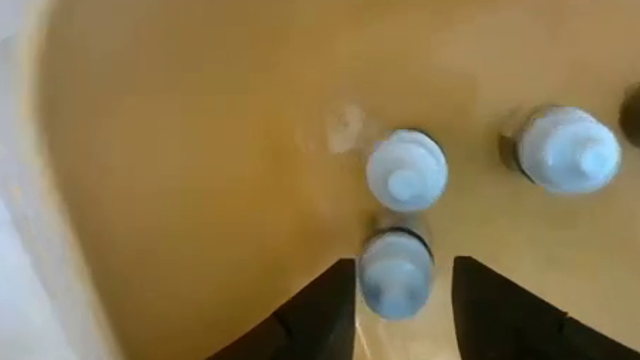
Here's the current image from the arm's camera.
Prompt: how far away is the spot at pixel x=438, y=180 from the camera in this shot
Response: ~9.8 cm

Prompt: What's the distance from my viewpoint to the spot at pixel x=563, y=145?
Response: ~8.6 cm

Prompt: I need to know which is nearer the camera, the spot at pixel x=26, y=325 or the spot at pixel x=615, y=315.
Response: the spot at pixel x=615, y=315

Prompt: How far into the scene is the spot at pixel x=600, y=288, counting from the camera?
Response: ~12.4 cm

